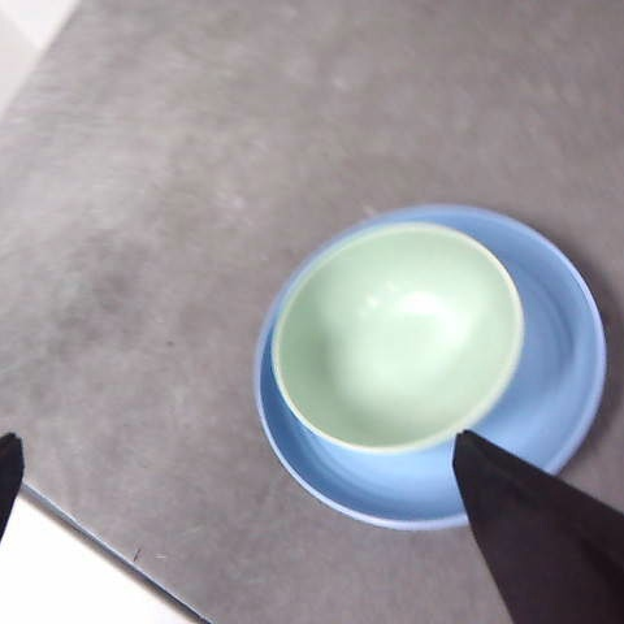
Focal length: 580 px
Query: Sweeping your eyes across from the right edge, would the blue plate at (541,419) be seen after or before the midpoint?
(A) after
(B) before
Result: B
Query: Where should a robot be, left or right of the blue plate at (541,419), to pull it away from the side edge of the picture it's nearest?
(A) left
(B) right
Result: A
